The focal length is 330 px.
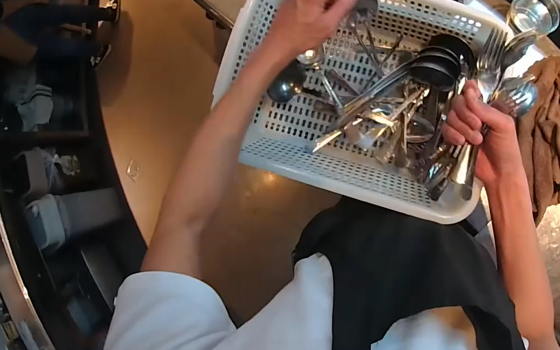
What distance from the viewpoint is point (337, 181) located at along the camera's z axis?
442 millimetres

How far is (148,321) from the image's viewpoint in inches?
8.63

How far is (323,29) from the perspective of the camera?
0.356m

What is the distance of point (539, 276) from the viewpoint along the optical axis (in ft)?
1.006

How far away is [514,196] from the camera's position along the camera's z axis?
1.054 feet

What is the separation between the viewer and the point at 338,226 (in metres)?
0.448

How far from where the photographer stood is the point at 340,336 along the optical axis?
0.207m

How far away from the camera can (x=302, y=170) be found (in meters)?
0.456

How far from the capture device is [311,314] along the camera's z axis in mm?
239

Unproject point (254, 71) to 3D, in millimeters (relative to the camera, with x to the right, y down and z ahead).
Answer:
(-34, -118, 373)
